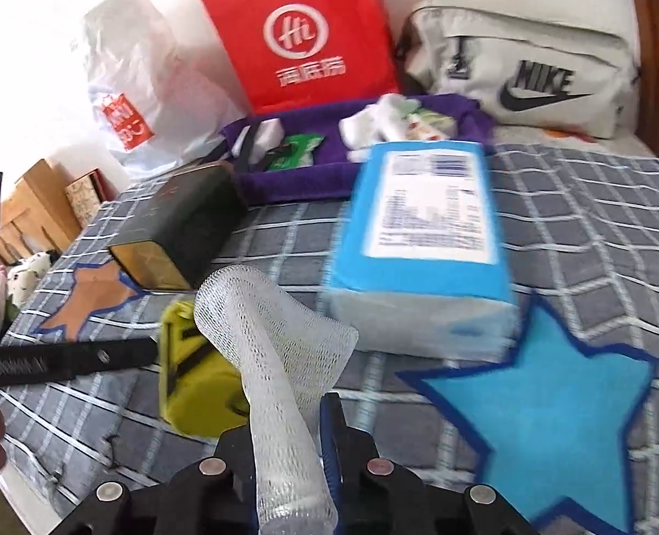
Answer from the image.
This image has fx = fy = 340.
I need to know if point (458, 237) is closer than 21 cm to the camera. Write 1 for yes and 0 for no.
1
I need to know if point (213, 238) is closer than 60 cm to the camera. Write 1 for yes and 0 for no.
1
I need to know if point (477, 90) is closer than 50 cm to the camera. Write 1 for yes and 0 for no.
1
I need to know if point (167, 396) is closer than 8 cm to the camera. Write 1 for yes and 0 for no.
0
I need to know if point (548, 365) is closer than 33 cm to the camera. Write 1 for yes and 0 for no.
1
